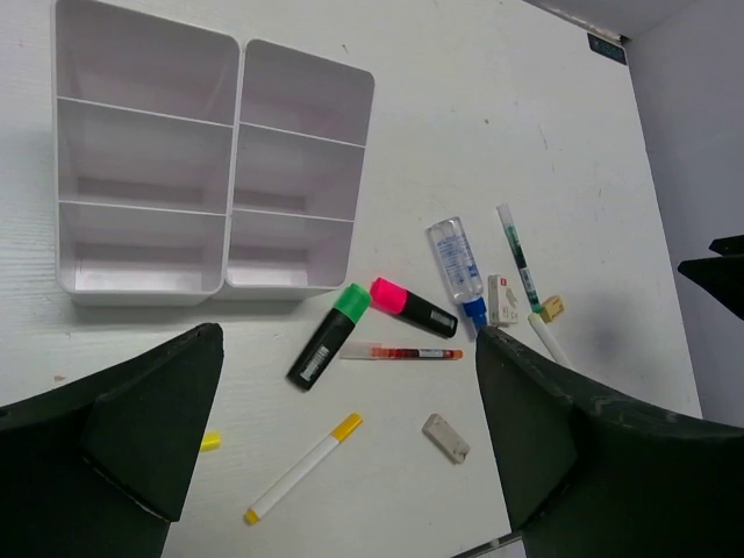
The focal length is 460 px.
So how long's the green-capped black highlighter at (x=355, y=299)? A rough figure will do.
4 inches

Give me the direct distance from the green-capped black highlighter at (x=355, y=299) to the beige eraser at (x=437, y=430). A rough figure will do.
6 inches

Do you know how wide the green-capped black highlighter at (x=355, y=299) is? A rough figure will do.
1 inch

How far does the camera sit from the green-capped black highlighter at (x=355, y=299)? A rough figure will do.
16 inches

